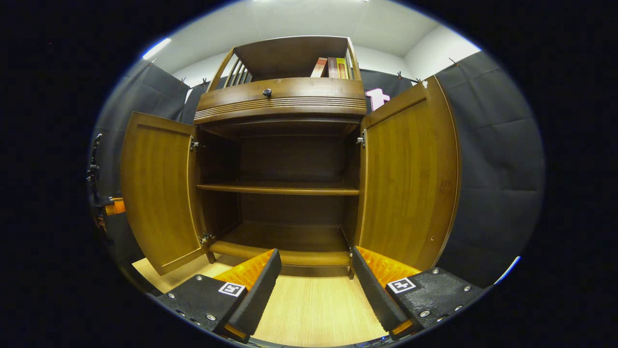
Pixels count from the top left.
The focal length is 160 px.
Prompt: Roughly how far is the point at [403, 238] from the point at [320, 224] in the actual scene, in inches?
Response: ~15.7 inches

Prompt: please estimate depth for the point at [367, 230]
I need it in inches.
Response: ~9.1 inches

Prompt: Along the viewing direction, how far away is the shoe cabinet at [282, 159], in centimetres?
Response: ~49.9 centimetres

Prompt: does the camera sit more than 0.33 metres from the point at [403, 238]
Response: no

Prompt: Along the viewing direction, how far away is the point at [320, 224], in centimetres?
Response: ~51.7 centimetres

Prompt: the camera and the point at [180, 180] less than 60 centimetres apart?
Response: yes

